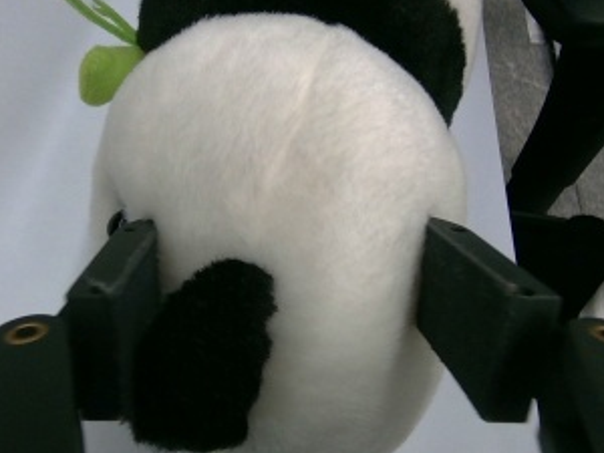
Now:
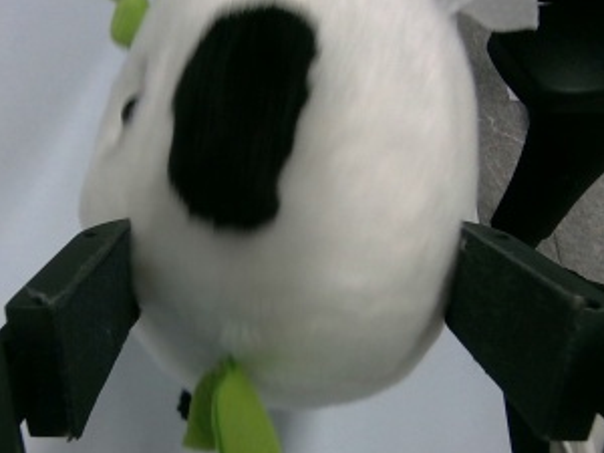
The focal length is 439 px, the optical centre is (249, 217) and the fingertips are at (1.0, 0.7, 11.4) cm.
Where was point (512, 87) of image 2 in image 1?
[540, 22]
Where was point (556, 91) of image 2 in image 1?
[590, 22]
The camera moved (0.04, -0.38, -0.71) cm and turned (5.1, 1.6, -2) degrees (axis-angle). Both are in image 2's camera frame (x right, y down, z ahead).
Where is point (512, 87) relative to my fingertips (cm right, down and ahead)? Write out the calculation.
Same point in image 1: (540, 22)
Lens distortion: small
With the camera's turn undone = (540, 22) rotated by (-5.1, -1.6, 2) degrees = (519, 79)
Disparity in y = 79 - 87 = -8 px, too small to triangulate
Depth by eye ~ 29.4 cm
Right of the camera ~ 17.8 cm
Down from the camera ~ -8.8 cm
From the fingertips = (right, down, depth) - fingertips = (17.8, -8.8, 29.4) - (1.0, 0.7, 11.4) = (16.8, -9.5, 18.0) cm
If I closed now, would that point be between the fingertips? no
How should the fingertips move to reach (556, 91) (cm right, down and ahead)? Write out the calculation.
Same point in image 1: (590, 22)
Lens distortion: small, but the point shifts too little to triangulate reliably
Depth by eye ~ 27.0 cm
Right of the camera ~ 19.1 cm
Down from the camera ~ -7.9 cm
From the fingertips = (right, down, depth) - fingertips = (19.1, -7.9, 27.0) - (1.0, 0.7, 11.4) = (18.1, -8.6, 15.6) cm
If I closed now, would that point be between the fingertips? no
